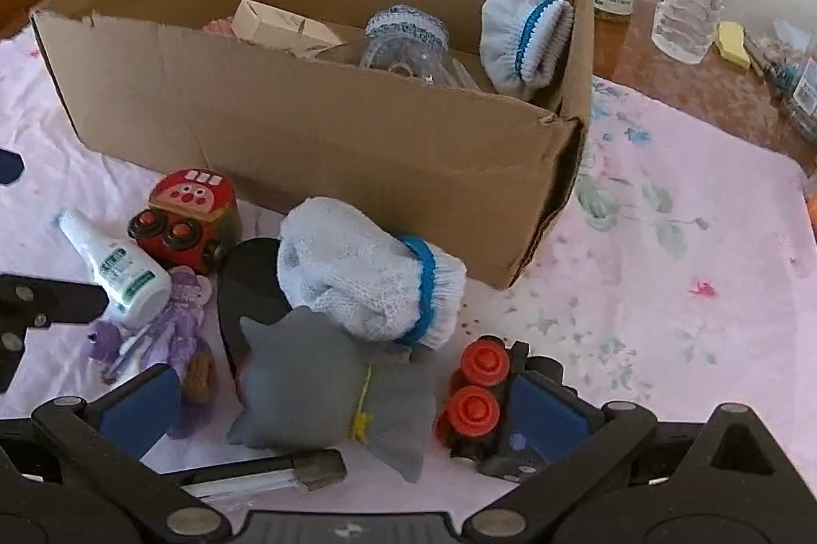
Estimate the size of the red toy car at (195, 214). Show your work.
Real span ≈ 5.3 cm
Endpoints: (158, 261), (226, 177)
Span in the image = √((226 - 158)² + (261 - 177)²) = 108 px
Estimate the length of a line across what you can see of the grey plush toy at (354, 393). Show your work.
Real span ≈ 6.8 cm
Endpoints: (243, 370), (435, 411)
Span in the image = √((435 - 243)² + (411 - 370)²) = 196 px
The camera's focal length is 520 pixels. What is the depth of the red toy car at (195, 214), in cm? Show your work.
Depth = focal length · real span / span in the image = 520 · 5.3 / 108 = 25.5 cm
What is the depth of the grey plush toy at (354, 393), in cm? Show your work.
Depth = focal length · real span / span in the image = 520 · 6.8 / 196 = 18.0 cm
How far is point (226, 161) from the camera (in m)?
0.253
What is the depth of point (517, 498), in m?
0.062
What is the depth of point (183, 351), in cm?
18.6
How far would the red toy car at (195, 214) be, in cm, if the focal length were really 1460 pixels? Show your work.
Depth = focal length · real span / span in the image = 1460 · 5.3 / 108 = 71.6 cm
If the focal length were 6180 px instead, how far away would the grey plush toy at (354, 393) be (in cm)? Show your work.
Depth = focal length · real span / span in the image = 6180 · 6.8 / 196 = 214.4 cm
